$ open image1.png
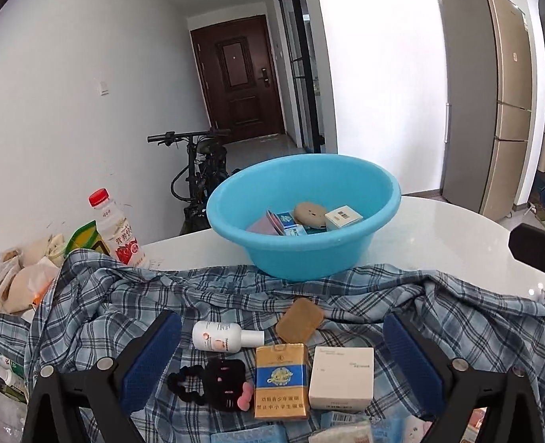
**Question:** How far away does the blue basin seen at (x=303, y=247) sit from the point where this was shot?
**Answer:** Maybe 257mm.

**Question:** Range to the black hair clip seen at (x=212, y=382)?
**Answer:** Approximately 212mm.

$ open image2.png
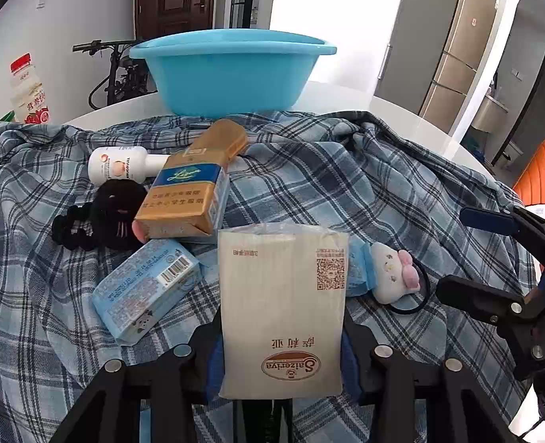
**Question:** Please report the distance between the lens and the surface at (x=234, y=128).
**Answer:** Depth: 240mm.

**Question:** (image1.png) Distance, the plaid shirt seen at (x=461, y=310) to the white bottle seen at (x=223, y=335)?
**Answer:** Roughly 308mm in a straight line.

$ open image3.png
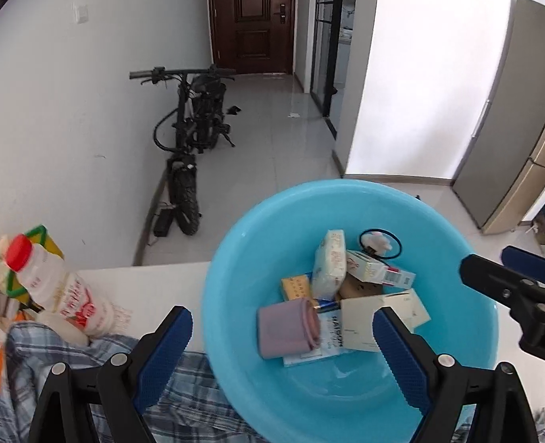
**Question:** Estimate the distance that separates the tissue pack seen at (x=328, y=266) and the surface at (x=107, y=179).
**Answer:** I get 1091mm.

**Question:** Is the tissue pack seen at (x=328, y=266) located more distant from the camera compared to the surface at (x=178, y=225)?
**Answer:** no

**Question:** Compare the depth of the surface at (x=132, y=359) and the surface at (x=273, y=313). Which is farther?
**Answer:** The surface at (x=273, y=313) is deeper.

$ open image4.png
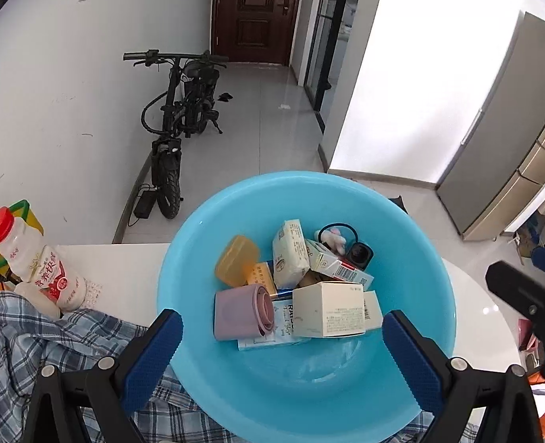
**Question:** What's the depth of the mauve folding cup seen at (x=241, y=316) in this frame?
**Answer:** I'd say 246mm.

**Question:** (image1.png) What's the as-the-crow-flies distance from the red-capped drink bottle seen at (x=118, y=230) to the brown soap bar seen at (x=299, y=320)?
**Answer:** 353mm

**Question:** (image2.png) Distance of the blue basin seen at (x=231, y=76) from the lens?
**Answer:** The camera is 236mm from the blue basin seen at (x=231, y=76).

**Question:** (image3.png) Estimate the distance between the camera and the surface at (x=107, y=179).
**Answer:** Close to 929mm.

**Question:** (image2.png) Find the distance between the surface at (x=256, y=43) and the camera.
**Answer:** I'd estimate 193mm.

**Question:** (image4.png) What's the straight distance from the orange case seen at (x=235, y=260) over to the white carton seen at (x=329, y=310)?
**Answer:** About 122mm apart.

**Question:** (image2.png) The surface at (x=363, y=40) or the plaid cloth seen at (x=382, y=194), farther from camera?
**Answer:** That's the surface at (x=363, y=40).

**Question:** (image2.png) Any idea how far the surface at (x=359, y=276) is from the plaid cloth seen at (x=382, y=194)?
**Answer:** Close to 117mm.

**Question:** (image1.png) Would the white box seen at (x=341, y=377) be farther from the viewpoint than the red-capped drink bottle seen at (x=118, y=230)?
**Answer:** no

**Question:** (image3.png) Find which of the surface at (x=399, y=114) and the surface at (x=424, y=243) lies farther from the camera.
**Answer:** That would be the surface at (x=399, y=114).

